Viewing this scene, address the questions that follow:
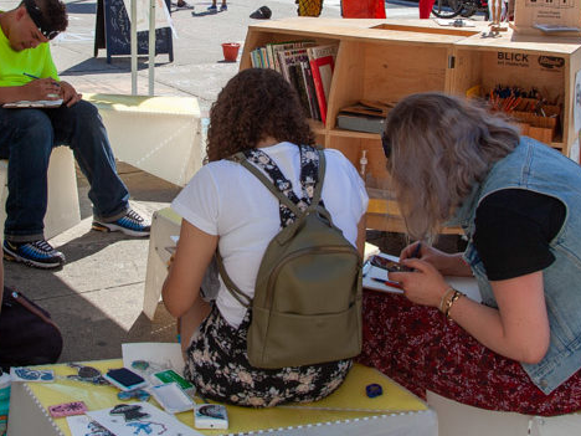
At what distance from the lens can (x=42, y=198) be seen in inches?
193

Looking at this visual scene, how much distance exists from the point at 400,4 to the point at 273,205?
14492mm

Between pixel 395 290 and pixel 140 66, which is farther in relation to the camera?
pixel 140 66

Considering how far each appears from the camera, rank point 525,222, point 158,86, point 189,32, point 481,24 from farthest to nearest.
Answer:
point 189,32 → point 158,86 → point 481,24 → point 525,222

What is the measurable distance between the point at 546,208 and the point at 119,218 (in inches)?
129

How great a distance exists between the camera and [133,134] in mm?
6078

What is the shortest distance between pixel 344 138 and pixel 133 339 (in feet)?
5.83

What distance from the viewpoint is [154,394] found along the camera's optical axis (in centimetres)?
276

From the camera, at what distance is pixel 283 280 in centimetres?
258

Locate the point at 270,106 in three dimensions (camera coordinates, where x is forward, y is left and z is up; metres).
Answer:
(2.82, 0.06, 0.32)

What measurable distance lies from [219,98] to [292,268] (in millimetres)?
661

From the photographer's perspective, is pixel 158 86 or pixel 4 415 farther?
pixel 158 86

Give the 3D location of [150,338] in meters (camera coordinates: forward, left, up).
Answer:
(4.14, 0.58, -0.49)

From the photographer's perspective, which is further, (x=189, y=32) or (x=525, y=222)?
(x=189, y=32)

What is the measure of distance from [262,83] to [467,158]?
666 mm

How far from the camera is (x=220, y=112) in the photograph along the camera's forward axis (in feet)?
9.54

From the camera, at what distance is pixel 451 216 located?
262 cm

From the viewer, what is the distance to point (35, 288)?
4.65m

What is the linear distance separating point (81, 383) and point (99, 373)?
0.28 ft

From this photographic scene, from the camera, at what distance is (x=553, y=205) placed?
2.50 meters

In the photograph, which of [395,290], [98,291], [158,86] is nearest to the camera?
[395,290]

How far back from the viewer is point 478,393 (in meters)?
2.77

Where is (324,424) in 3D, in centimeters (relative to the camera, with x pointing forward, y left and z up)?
(265, -9, -54)
